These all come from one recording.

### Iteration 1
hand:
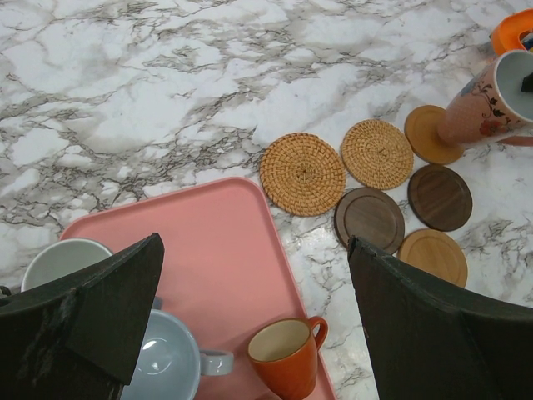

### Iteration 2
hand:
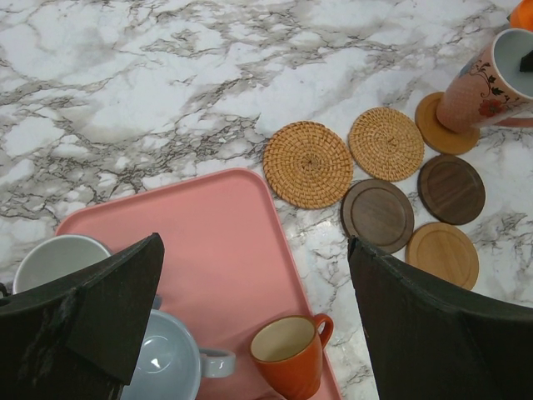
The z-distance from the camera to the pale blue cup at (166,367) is 27 cm.
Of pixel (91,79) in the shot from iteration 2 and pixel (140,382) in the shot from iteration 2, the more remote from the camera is pixel (91,79) in the shot from iteration 2.
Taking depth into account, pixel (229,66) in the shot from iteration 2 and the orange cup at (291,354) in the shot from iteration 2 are 33 cm apart.
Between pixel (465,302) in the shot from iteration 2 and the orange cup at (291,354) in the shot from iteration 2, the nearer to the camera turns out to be pixel (465,302) in the shot from iteration 2.
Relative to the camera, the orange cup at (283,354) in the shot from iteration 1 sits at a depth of 30 cm.
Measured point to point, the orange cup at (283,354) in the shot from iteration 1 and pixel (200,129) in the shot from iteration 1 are 27 cm apart.
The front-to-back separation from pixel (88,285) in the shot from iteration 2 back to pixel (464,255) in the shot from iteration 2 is 29 cm.
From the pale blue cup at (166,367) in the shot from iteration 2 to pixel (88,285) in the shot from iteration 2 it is 22 cm.
